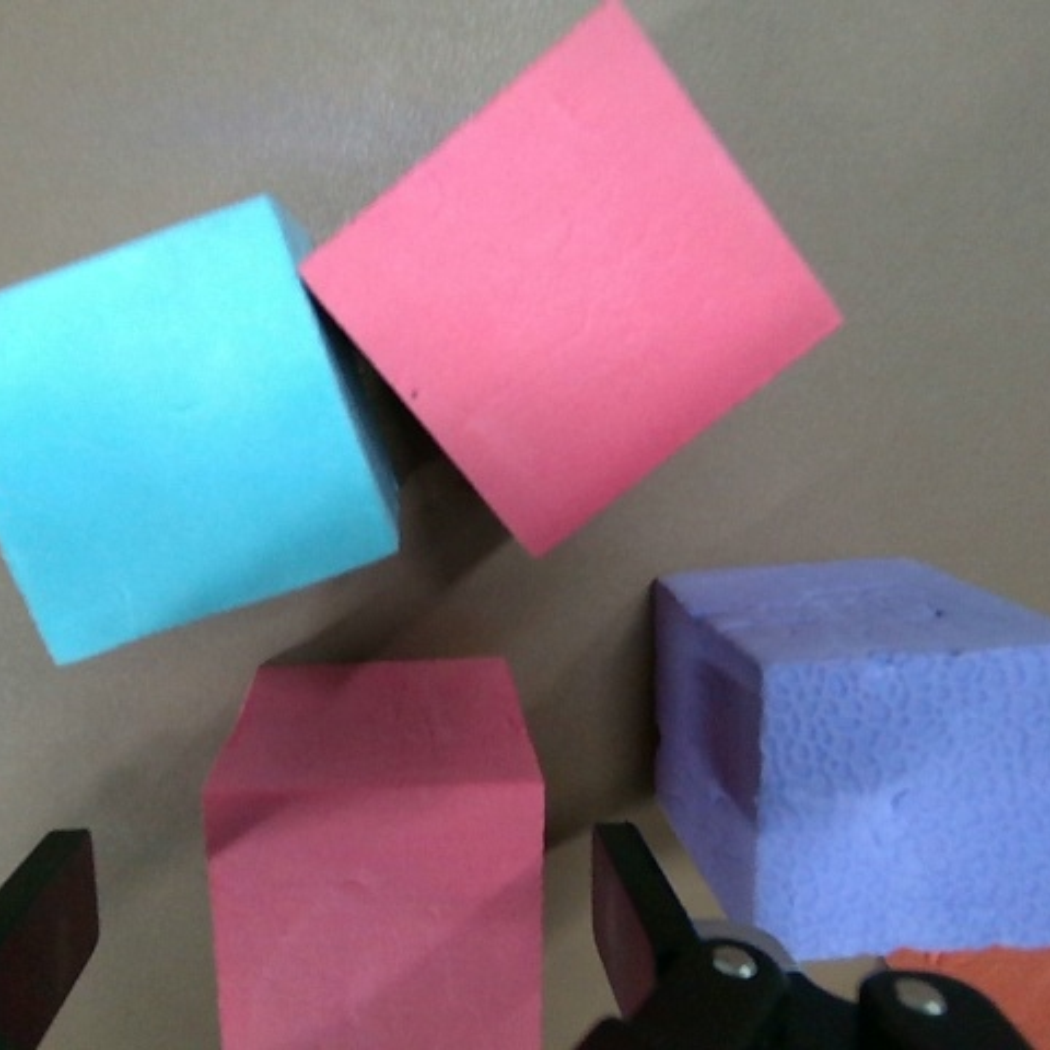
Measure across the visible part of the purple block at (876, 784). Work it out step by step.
True span: about 8.1 cm
Endpoints: (874, 560), (879, 952)
Span in the image = sqrt((879 - 874)^2 + (952 - 560)^2) = 392 px
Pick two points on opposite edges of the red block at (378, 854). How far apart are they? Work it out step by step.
True span: about 5.6 cm
Endpoints: (208, 854), (541, 854)
Span in the image = 541 - 208 = 333 px
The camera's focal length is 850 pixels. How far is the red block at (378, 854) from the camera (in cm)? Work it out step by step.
Distance = focal length * true span / span in the image = 850 * 5.6 / 333 = 14.3 cm
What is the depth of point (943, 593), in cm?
16.8
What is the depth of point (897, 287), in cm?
18.0
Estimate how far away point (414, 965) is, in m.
0.14
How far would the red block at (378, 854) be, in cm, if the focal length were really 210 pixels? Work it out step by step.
Distance = focal length * true span / span in the image = 210 * 5.6 / 333 = 3.5 cm
